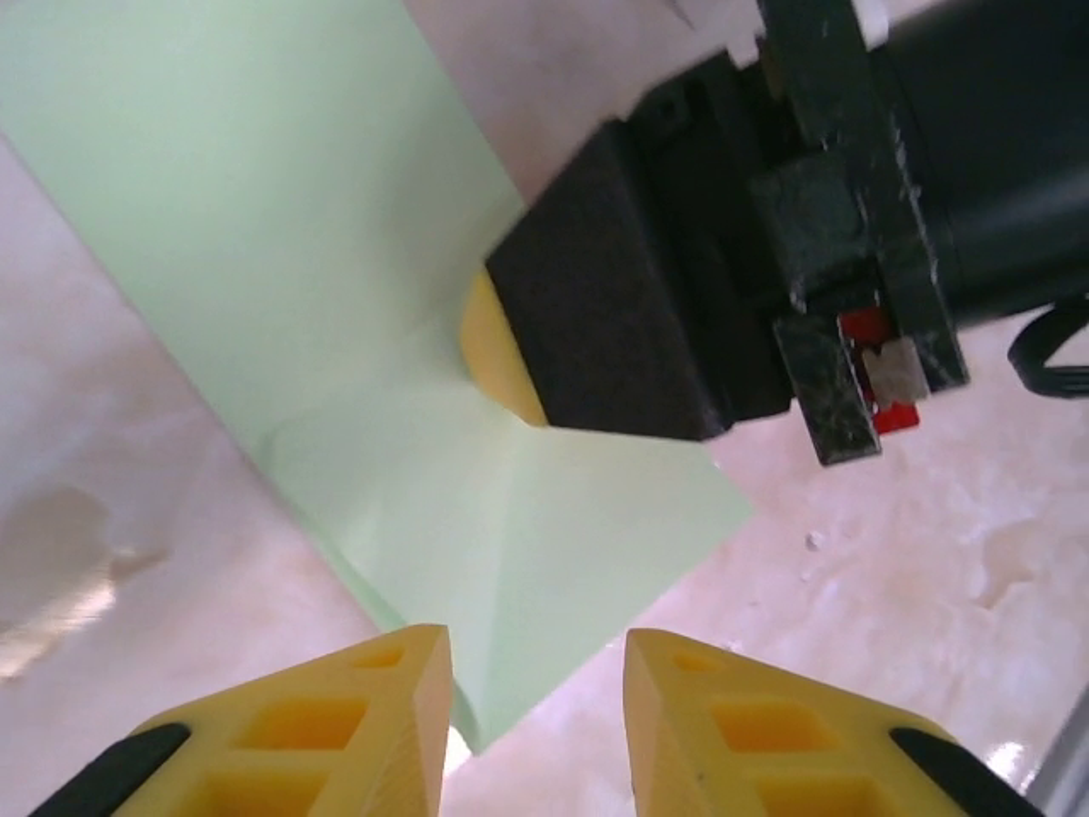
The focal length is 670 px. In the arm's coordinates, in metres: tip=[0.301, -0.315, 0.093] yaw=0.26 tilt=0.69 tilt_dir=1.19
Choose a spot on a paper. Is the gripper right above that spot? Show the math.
Paper: at (274, 165)
Spot straight below the gripper: (397, 577)
Error right in the picture ~ -0.032 m
Error up in the picture ~ 0.097 m
Picture right, in the arm's axes = (cos(yaw), sin(yaw)) = (cos(0.26), sin(0.26)) = (0.966, 0.257)
Picture up, in the arm's axes = (-sin(yaw), cos(yaw)) = (-0.257, 0.966)
Move = error right * picture right + error up * picture up = -0.032 * (0.966, 0.257) + 0.097 * (-0.257, 0.966) = (-0.056, 0.085) m
Goal = tip + move = (0.301, -0.315) + (-0.056, 0.085) = (0.245, -0.230) m
Length of the move = sqrt((-0.056)**2 + 0.085**2) = 0.102 m
Lined up (within 0.02 m)? 0.102 >= 0.02, so no
